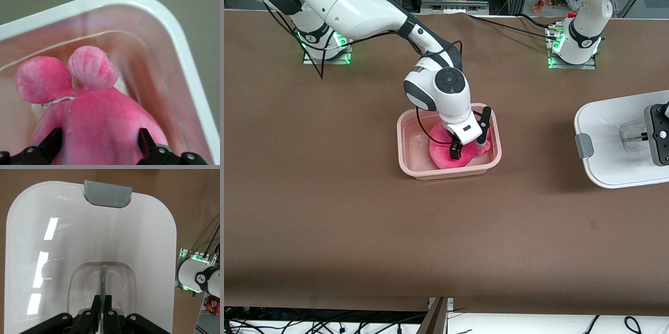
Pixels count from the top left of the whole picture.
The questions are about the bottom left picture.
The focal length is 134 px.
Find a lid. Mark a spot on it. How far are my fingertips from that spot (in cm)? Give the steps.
Where the fingertips would meet: pixel (102, 303), depth ≈ 16.4 cm
Lid: pixel (69, 220), depth ≈ 17.4 cm
Forward = object depth - fingertip depth = 17.4 - 16.4 = 1.0 cm
Right of the fingertips ≈ -4.5 cm
Down from the fingertips ≈ -10.5 cm
Straight-line distance = sqrt(forward^2 + right^2 + down^2) = sqrt(1.0^2 + (-4.5)^2 + (-10.5)^2) = 11.5 cm
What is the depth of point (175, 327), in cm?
73.8
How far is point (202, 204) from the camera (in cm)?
63.8
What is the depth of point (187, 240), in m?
0.650
